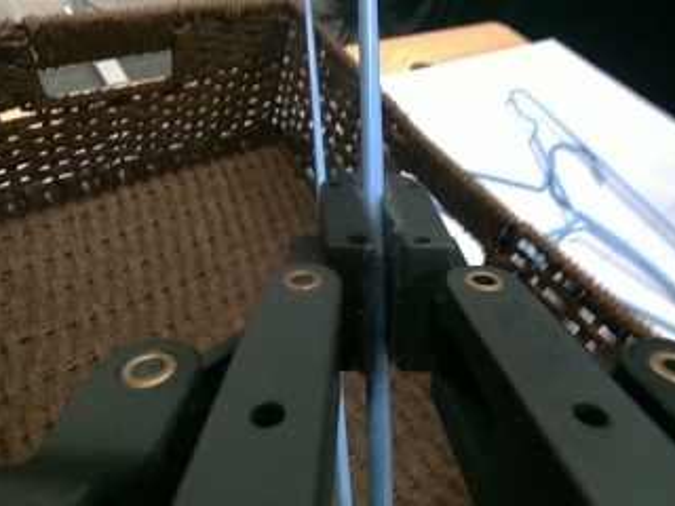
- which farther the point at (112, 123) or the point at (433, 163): The point at (112, 123)
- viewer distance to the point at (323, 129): 33.9 cm
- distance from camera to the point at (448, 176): 25.8 cm
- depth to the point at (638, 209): 46.1 cm
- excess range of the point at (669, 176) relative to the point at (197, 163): 14.9 cm
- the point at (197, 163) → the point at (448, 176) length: 20.6 cm
